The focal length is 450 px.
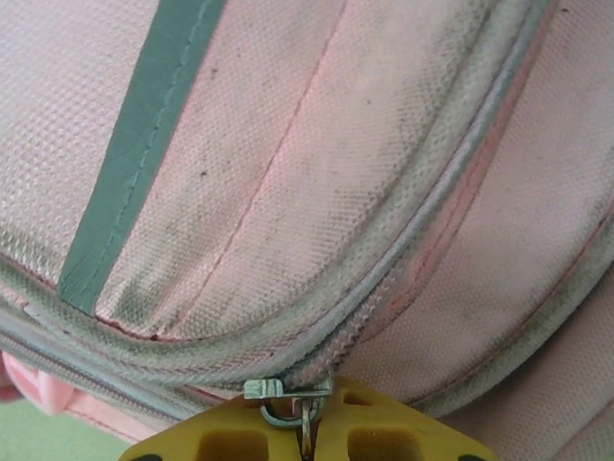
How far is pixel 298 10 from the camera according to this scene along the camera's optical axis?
75 mm

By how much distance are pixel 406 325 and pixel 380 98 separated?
45mm

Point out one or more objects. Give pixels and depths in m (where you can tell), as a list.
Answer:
- bag (289, 138): 0.077 m
- zipper track (426, 243)

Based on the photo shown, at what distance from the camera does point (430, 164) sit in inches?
2.75

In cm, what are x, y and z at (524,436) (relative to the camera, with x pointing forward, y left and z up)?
(9.6, -4.7, -4.4)

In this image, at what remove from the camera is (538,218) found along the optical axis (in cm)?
8.6

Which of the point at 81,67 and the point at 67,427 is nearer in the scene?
the point at 81,67

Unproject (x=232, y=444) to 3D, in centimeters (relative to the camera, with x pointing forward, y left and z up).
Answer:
(7.2, 1.2, -3.4)

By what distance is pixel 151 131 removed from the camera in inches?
3.13

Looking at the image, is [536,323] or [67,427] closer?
[536,323]

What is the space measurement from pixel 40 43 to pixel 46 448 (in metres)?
0.185

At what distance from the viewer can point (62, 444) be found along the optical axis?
19.7 cm

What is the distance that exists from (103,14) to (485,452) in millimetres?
101

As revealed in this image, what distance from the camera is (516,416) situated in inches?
3.82

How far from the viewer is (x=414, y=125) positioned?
2.74 inches

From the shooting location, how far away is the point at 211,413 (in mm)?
75

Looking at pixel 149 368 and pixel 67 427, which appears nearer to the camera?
pixel 149 368

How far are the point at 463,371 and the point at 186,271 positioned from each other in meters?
0.061
